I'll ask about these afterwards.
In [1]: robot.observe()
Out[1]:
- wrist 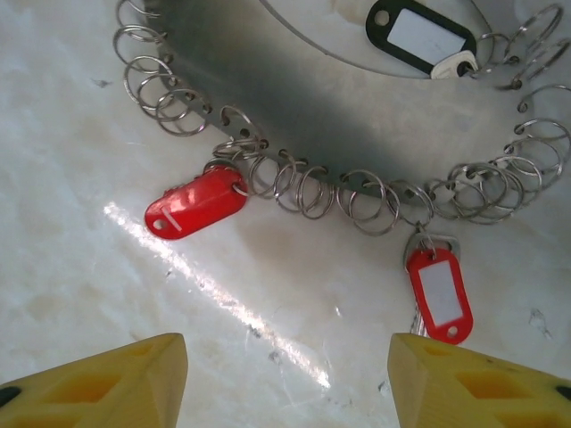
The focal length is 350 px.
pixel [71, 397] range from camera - 6.8 centimetres
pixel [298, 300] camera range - 16.7 centimetres
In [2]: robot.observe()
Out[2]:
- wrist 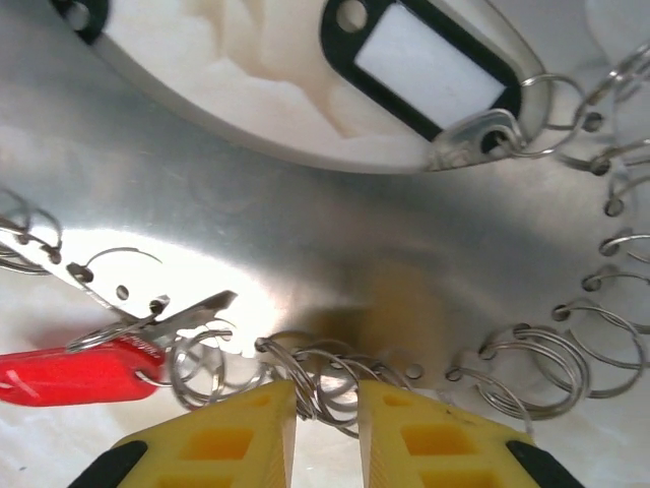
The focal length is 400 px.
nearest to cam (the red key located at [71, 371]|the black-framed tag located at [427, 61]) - the black-framed tag
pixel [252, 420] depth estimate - 7.1 centimetres
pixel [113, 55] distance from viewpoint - 9.3 centimetres
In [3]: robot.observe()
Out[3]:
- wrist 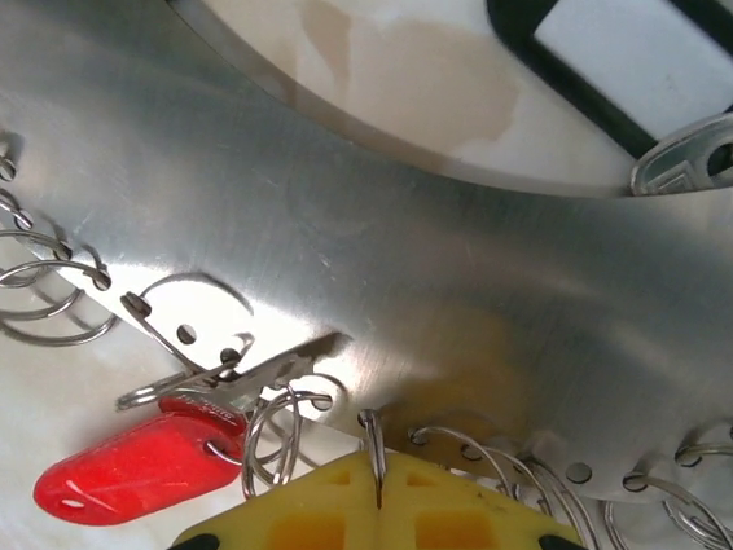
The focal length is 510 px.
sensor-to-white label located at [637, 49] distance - 7.8 centimetres
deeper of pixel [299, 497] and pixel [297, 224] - pixel [297, 224]
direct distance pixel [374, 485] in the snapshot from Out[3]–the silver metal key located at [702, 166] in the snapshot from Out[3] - 7.1 centimetres
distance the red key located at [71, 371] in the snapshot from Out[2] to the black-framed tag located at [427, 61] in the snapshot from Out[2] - 11.9 centimetres
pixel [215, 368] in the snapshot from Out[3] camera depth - 10.3 centimetres
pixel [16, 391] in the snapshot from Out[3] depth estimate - 11.6 centimetres
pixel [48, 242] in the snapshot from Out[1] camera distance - 17.1 centimetres
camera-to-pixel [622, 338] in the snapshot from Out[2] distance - 9.6 centimetres
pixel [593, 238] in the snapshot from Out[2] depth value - 9.2 centimetres
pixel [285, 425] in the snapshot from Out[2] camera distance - 7.8 centimetres
